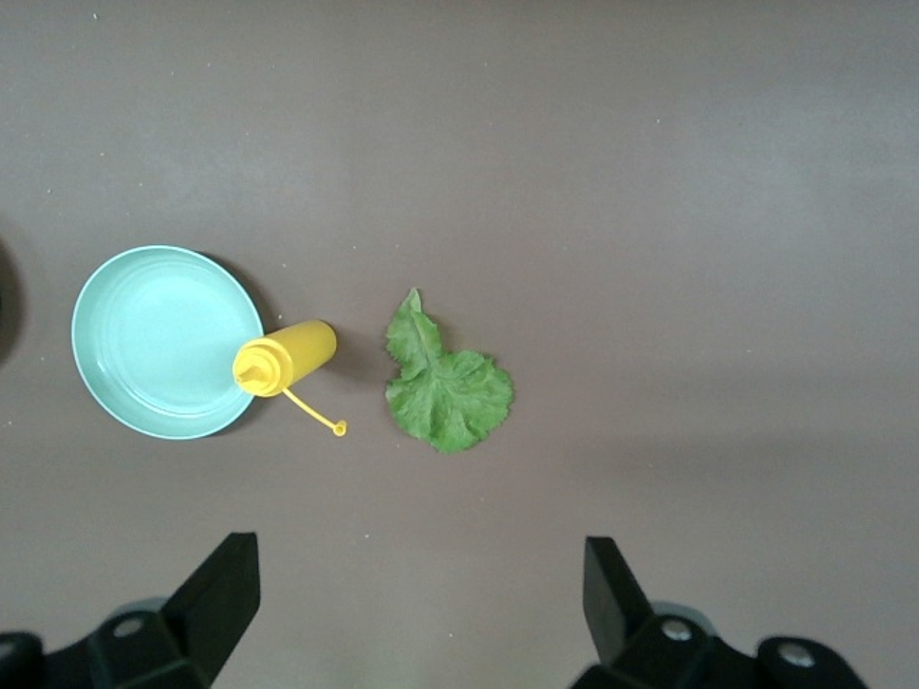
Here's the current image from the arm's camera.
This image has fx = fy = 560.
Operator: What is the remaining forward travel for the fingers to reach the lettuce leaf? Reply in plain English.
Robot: In the gripper's forward direction, the gap from the tips to the lettuce leaf measures 40.7 cm.
